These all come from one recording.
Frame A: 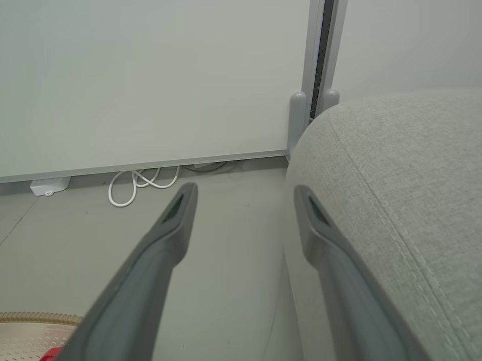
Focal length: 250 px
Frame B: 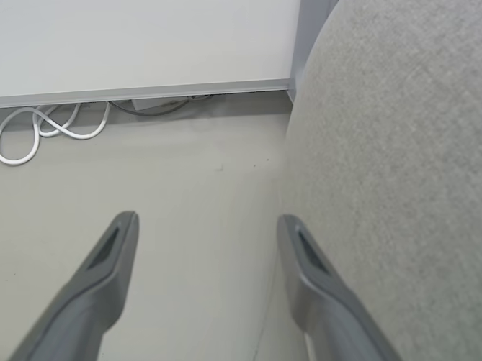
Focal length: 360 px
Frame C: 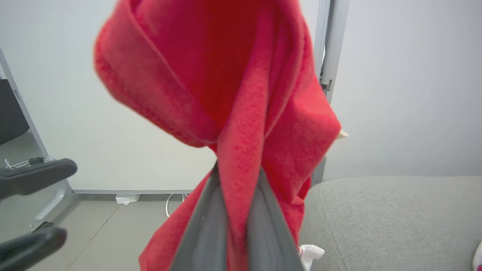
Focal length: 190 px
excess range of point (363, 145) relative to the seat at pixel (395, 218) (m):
0.382
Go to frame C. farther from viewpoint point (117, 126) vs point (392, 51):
point (117, 126)
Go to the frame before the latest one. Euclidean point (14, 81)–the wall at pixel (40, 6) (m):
0.135
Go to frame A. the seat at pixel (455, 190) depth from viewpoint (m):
0.157
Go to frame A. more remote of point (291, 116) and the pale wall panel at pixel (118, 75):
point (291, 116)
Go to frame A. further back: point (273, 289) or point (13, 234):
point (13, 234)
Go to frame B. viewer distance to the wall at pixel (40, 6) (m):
0.472
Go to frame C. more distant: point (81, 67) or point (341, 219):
point (81, 67)
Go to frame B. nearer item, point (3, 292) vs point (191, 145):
point (3, 292)
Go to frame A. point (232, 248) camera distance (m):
0.551
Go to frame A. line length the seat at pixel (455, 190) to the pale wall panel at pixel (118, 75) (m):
0.595
